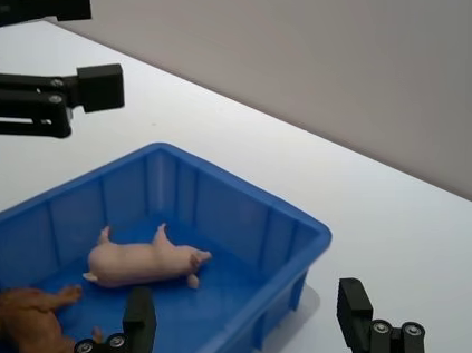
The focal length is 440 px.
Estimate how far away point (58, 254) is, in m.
0.338
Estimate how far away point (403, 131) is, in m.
0.531
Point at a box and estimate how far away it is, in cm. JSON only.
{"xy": [247, 202], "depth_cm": 34.8}
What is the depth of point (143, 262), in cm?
33.3
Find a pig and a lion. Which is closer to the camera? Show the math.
Pig: pixel (145, 260), depth ≈ 33.4 cm
Lion: pixel (25, 322), depth ≈ 26.6 cm
Comparison: 26.6 < 33.4
Closer: lion
